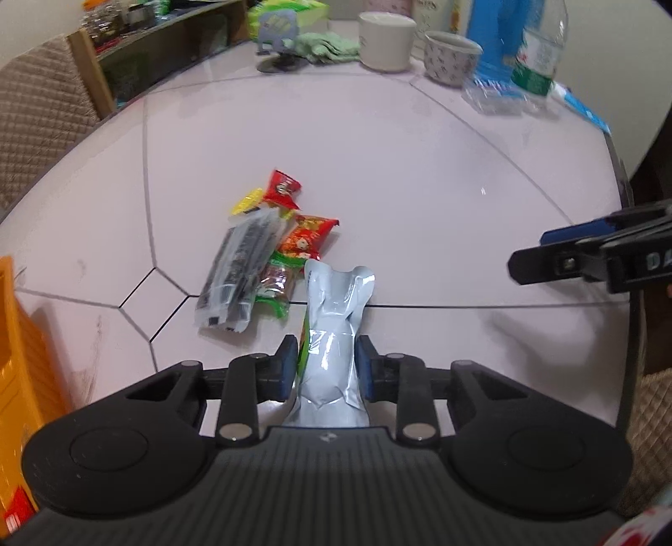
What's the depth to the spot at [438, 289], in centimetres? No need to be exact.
21
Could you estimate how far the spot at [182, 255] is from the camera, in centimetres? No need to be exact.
23
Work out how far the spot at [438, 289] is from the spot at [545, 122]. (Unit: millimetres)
377
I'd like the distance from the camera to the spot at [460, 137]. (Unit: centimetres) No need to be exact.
31
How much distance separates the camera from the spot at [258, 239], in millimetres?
198
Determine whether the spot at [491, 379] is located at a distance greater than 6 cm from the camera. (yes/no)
Yes.
